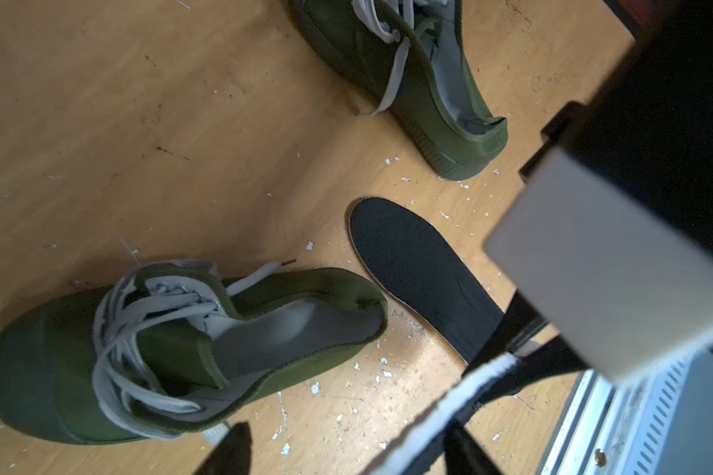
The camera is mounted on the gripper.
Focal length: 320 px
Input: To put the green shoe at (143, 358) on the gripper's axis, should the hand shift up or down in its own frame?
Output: down
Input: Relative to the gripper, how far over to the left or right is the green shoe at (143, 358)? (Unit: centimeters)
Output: left 11.4 centimeters
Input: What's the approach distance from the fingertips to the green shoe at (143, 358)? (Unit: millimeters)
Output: 79 millimeters
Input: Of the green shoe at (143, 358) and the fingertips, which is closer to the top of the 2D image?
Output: the green shoe at (143, 358)
